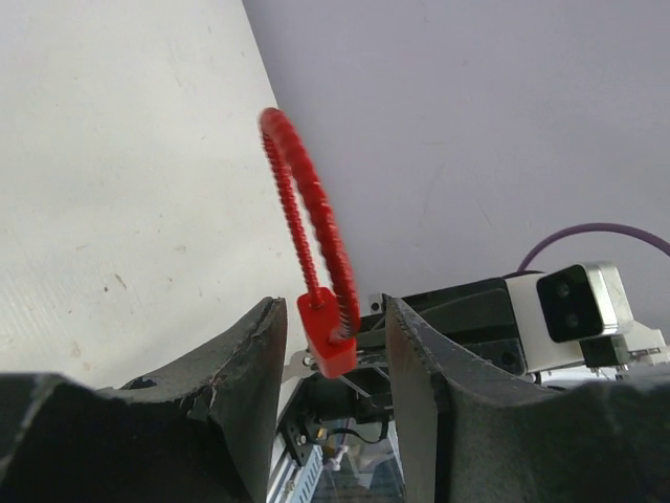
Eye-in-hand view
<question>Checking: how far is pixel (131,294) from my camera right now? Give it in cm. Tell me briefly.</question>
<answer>About 34 cm.</answer>
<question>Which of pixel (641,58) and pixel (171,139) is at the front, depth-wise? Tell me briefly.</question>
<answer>Looks like pixel (171,139).</answer>
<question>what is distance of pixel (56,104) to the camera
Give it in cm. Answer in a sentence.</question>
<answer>The camera is 32 cm from pixel (56,104).</answer>
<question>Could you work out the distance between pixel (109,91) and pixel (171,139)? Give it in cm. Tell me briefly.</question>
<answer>Just about 8 cm.</answer>
